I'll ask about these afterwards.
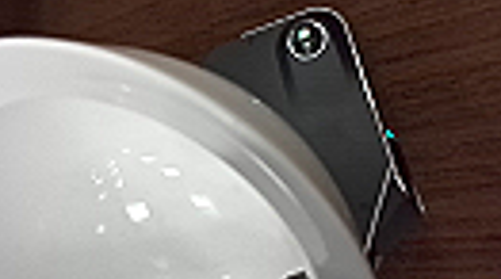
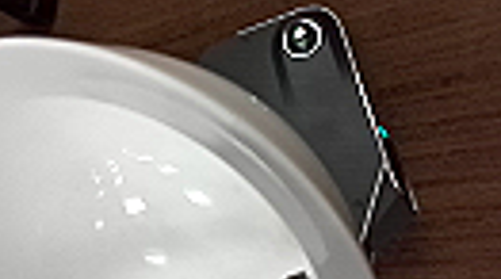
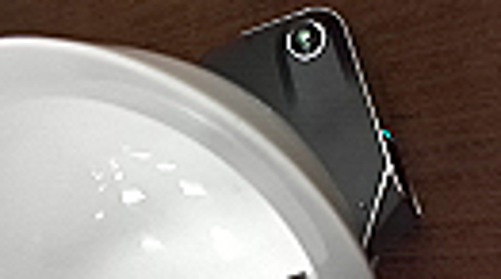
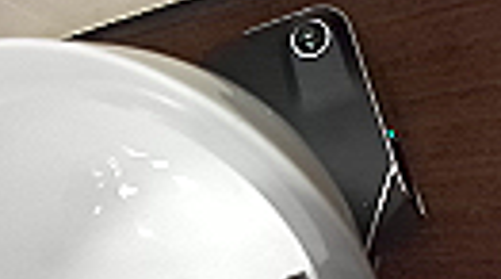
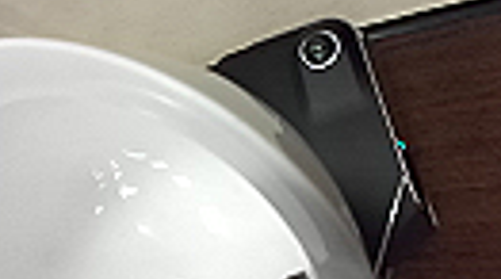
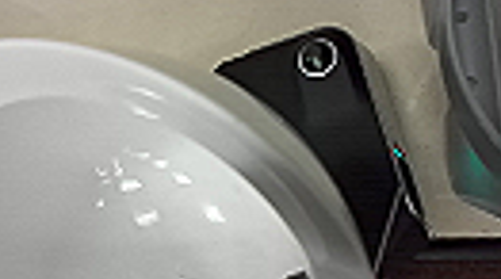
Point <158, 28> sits 95.8 centimeters from the camera.
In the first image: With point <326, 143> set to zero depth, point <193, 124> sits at -36.3 centimeters.
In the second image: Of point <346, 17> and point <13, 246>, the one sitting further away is point <346, 17>.
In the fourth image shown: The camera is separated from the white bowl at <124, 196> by 17.1 centimeters.
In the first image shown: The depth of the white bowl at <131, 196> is 17.2 centimeters.
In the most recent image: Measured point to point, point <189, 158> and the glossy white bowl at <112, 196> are 4.6 centimeters apart.
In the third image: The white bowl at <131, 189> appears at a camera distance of 16.7 centimeters.
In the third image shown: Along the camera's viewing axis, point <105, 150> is 16.1 centimeters out.
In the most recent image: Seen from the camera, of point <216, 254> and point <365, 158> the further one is point <365, 158>.
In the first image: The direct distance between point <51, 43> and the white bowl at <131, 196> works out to 7.8 centimeters.
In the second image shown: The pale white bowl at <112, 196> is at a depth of 17.0 centimeters.
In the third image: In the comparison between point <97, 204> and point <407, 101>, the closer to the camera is point <97, 204>.
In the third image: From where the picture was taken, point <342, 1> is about 75.0 centimeters away.
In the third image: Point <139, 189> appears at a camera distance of 16.6 centimeters.
